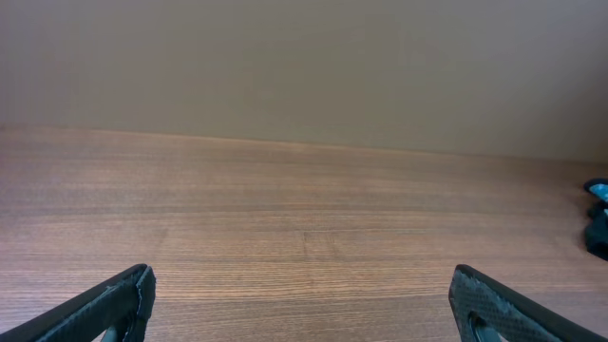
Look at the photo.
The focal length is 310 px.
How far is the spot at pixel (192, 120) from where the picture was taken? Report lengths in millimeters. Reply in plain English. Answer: From the lens, the spot at pixel (192, 120) is about 584 mm away.
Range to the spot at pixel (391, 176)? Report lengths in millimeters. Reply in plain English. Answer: Along the camera's viewing axis, the spot at pixel (391, 176) is 565 mm out.
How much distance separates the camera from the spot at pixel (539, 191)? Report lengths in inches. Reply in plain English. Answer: The camera sees the spot at pixel (539, 191) at a depth of 24 in.
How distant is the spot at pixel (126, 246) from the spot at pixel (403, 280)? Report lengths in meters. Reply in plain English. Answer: The direct distance between the spot at pixel (403, 280) and the spot at pixel (126, 246) works out to 0.31 m.
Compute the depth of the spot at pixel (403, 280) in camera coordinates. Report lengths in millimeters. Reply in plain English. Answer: In this image, the depth of the spot at pixel (403, 280) is roughly 344 mm.
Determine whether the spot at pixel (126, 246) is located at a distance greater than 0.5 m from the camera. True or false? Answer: False
